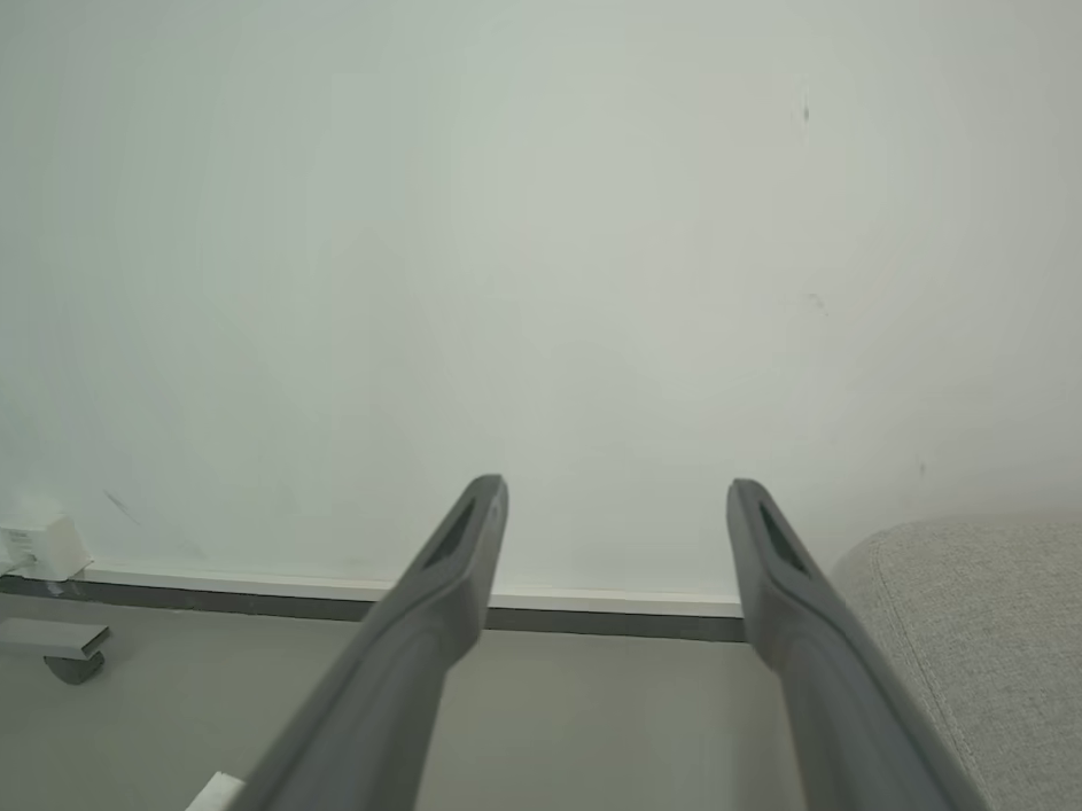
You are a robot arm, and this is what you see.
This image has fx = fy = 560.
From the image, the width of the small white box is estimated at 10 cm.
